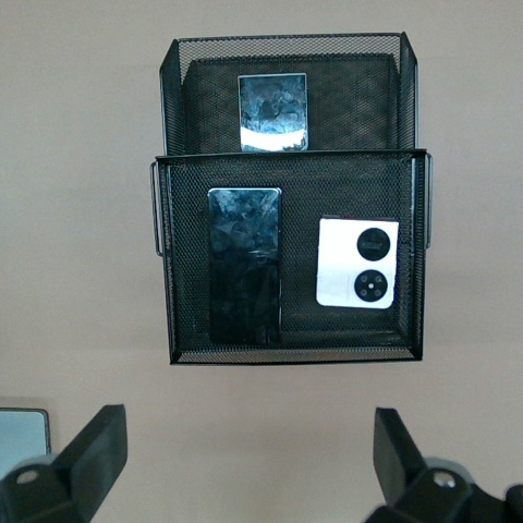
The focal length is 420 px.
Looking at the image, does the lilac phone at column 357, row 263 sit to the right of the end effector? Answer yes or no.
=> yes
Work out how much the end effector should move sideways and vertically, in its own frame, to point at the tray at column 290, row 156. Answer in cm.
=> right by 2.1 cm / up by 13.2 cm
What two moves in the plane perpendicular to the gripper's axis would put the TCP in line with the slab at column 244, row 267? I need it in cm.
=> left by 2.3 cm / up by 2.6 cm
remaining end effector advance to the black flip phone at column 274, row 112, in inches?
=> 12.1 in
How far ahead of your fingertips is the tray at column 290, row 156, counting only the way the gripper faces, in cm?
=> 25.0 cm
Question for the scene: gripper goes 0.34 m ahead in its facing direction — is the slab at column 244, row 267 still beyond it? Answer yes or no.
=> no
